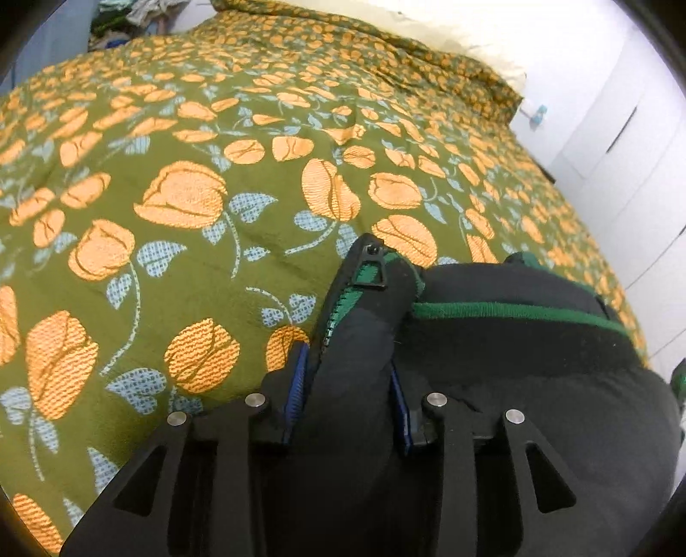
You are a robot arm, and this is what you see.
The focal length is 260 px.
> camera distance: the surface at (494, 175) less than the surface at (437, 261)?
No.
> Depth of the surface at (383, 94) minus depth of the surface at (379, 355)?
Around 36.8 cm.
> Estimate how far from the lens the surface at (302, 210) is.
Around 13.4 cm.
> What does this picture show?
A black padded item with green trim is between the dark jaws of a gripper, in front of a green floral cloth that seems to cover a bed.
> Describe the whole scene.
A green cloth with orange flowers and pale blue leaves spreads across most of the view, probably over a bed. In front of it, dark gripper fingers are around a black padded item with green edging and a zipper. White panels that look like cabinet doors are on the right, and some piled fabric is in the far left corner.
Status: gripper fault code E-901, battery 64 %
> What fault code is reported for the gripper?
The gripper fault code is E-901.
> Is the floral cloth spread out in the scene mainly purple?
No, it is mainly green with orange flowers.
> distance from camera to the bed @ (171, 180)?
Around 11.2 cm.
